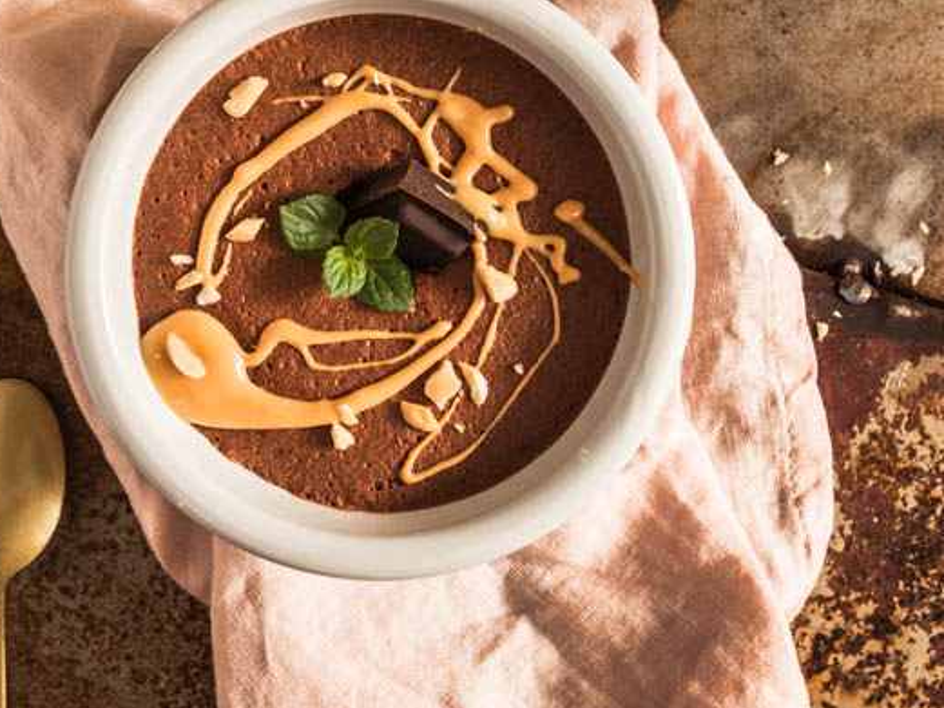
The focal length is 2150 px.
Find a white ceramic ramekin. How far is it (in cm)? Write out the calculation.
Position in the image: (261, 498)
Endpoints: (71, 325), (685, 221)
Size in the image = √((685 − 71)² + (325 − 221)²) = 623 px
Actual size ≈ 9.6 cm
Distance = focal length × actual size ÷ size in the image = 2150 × 9.6 ÷ 623 = 33.1 cm
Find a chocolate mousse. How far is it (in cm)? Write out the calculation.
Position in the image: (432, 315)
Endpoints: (138, 225), (624, 297)
Size in the image = √((624 − 138)² + (297 − 225)²) = 491 px
Actual size ≈ 7.8 cm
Distance = focal length × actual size ÷ size in the image = 2150 × 7.8 ÷ 491 = 34.2 cm
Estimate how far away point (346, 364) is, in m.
0.341
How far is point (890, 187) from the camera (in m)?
0.383
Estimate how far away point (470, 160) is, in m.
0.341
